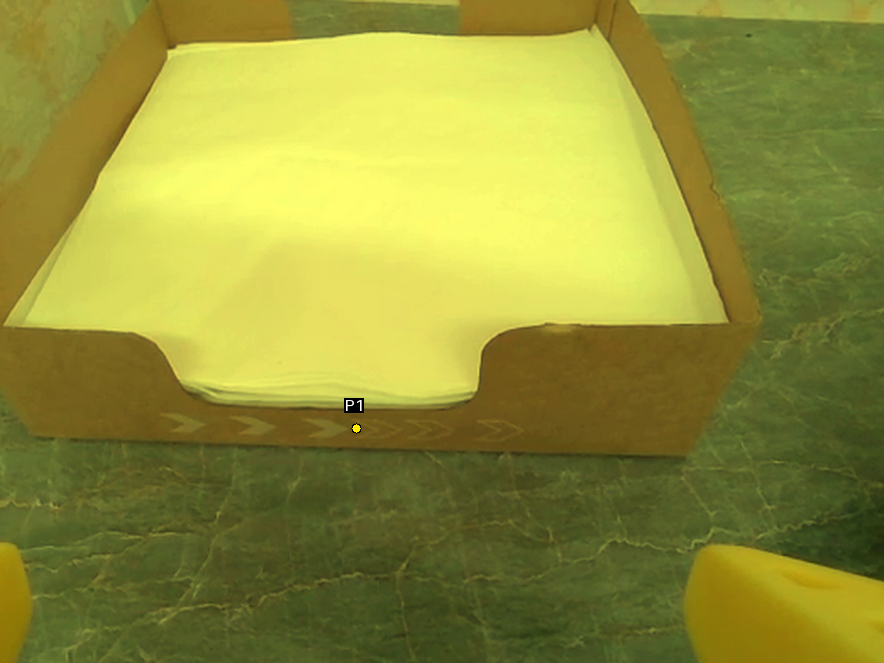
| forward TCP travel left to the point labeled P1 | 89 millimeters. |
